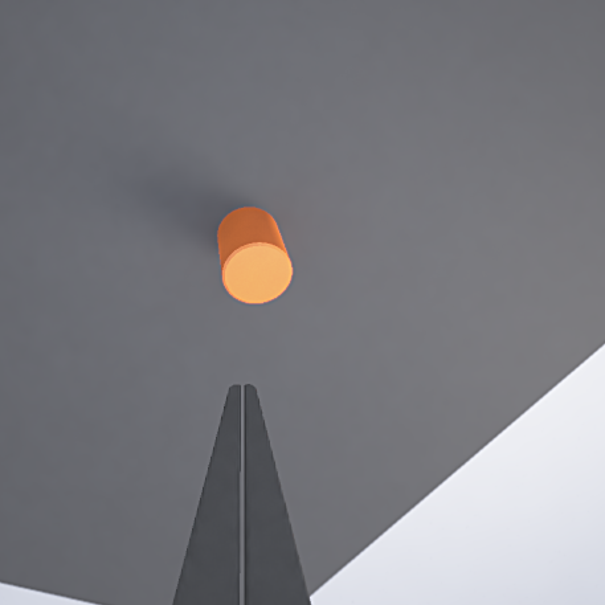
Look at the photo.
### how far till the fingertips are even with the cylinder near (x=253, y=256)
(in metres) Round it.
0.07 m

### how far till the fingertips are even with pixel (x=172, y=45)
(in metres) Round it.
0.12 m

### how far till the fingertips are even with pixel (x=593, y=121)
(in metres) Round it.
0.14 m

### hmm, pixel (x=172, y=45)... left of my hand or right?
left

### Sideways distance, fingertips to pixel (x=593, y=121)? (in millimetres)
right: 185 mm

